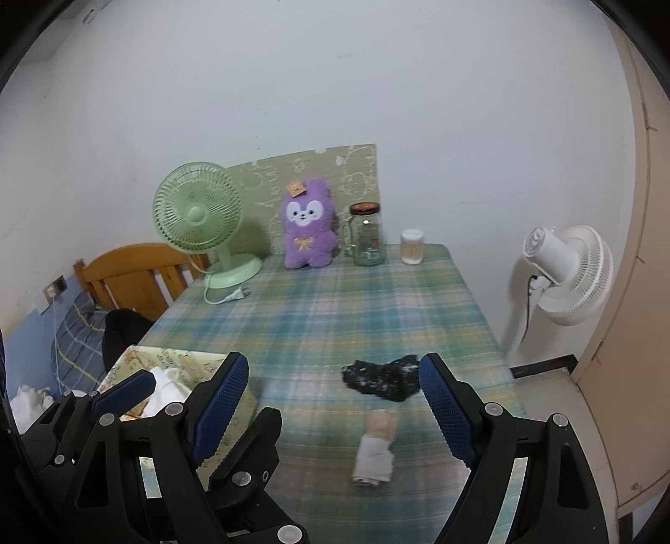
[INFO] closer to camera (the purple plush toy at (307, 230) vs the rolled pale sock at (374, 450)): The rolled pale sock
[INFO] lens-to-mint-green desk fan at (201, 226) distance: 19 inches
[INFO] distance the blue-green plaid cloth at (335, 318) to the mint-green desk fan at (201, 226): 14 inches
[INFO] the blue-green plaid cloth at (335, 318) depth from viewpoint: 18 inches
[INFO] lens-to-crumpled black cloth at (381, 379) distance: 12 inches
